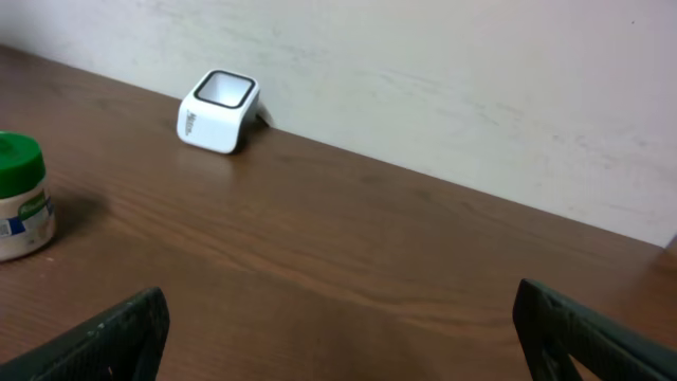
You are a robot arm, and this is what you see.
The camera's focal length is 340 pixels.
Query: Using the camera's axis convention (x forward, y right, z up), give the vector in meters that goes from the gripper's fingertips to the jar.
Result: [0.162, -0.233, 0.019]
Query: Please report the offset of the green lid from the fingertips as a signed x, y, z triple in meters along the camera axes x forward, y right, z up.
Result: [0.151, -0.226, 0.053]
